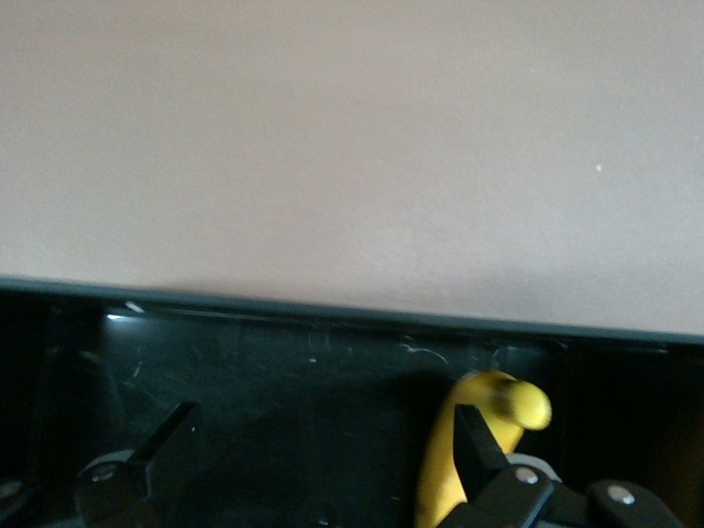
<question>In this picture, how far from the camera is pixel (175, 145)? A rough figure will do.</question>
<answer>About 24 centimetres.</answer>
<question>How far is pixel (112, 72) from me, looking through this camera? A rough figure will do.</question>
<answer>Close to 24 centimetres.</answer>
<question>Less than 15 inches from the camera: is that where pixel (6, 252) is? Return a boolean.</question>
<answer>true</answer>
